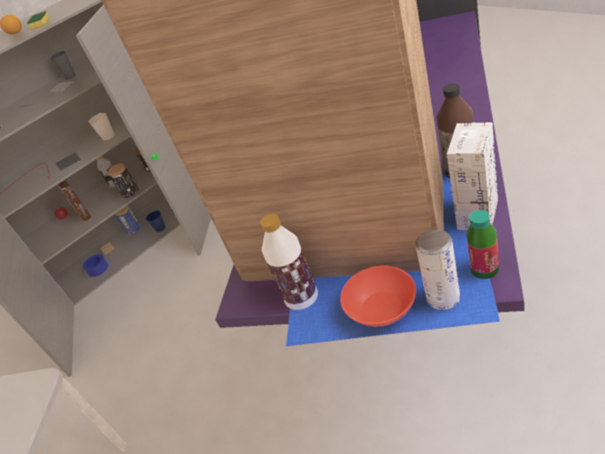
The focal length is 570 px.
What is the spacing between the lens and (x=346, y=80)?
0.751m

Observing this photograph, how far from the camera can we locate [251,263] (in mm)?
1036

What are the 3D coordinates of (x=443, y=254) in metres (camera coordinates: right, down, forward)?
(0.205, 0.040, 0.815)

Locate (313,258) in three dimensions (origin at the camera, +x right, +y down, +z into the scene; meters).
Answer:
(0.019, 0.056, 0.999)

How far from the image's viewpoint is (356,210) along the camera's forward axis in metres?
0.905

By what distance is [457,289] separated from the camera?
880mm

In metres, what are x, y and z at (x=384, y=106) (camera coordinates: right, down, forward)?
(0.112, -0.164, 0.767)

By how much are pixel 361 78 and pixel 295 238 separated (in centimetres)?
29.1

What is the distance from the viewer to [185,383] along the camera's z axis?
214.2 cm

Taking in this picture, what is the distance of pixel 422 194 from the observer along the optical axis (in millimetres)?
858

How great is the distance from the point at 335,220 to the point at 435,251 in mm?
185

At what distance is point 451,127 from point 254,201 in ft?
1.316

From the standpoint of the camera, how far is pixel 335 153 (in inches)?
32.89

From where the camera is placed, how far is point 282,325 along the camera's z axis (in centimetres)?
222.3

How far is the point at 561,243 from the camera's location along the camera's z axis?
214.0 centimetres

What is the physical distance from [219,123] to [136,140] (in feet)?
5.090

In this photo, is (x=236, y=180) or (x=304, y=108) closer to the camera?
(x=304, y=108)

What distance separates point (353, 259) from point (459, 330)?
3.743 feet

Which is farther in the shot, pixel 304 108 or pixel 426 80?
pixel 426 80

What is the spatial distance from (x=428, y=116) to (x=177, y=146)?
0.414m
